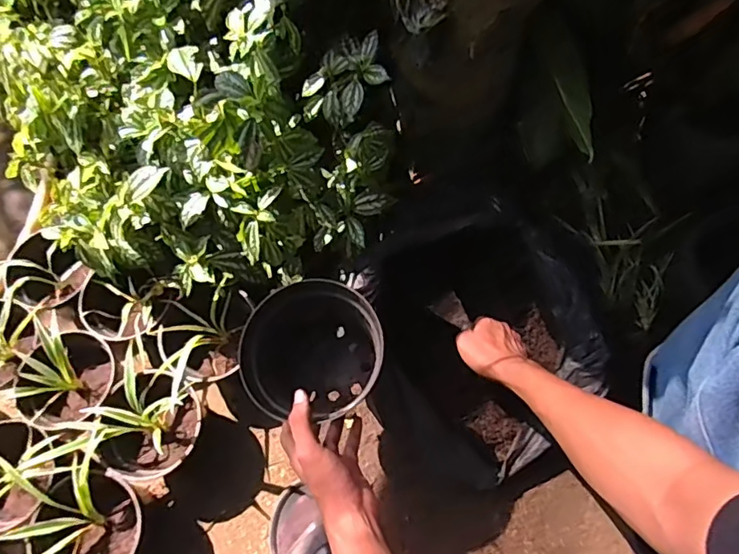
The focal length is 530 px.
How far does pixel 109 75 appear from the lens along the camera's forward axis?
2.300 ft

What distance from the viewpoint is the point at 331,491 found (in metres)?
0.480

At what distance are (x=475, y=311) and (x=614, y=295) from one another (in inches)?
8.20

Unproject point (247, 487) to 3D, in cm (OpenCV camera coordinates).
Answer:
(-17.0, 29.4, 74.6)

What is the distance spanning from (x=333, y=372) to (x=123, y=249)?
1.027 ft

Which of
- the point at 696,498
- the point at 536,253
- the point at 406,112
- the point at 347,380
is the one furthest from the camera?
the point at 406,112

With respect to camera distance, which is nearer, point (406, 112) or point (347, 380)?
point (347, 380)

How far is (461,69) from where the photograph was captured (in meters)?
0.690

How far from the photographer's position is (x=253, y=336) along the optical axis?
0.563 meters

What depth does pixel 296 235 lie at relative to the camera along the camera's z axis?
0.690 metres

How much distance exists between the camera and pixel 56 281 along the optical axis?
805mm

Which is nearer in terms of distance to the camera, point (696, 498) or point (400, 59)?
point (696, 498)

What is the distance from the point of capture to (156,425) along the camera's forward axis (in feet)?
2.298

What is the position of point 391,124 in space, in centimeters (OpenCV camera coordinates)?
(3.5, -23.6, 81.9)

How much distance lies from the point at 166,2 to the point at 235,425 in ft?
1.805

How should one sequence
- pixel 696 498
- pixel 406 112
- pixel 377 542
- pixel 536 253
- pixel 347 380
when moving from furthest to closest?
1. pixel 406 112
2. pixel 536 253
3. pixel 347 380
4. pixel 377 542
5. pixel 696 498

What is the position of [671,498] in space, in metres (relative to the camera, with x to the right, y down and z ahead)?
(0.213, 0.156, 0.368)

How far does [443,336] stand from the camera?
0.763 metres

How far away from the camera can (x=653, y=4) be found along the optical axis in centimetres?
61.2

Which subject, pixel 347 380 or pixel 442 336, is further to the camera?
pixel 442 336

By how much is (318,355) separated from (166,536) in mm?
350

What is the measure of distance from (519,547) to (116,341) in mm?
603

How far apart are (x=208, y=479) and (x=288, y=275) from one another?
309 millimetres
